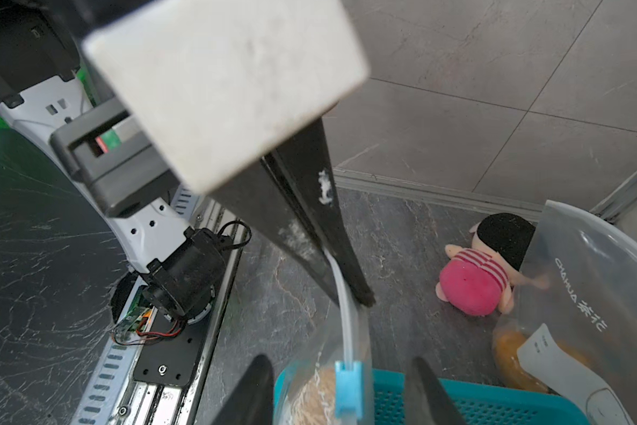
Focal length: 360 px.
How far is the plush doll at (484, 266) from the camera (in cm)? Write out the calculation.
Actual size: about 15.9 cm
Endpoints: (473, 315), (497, 213)
Apparent size = sqrt((497 - 473)^2 + (315 - 213)^2) = 105 px
Depth = focal length * actual size / apparent size = 360 * 15.9 / 105 = 54.5 cm
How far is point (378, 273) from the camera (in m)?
0.578
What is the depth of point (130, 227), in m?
0.373
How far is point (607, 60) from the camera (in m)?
0.537
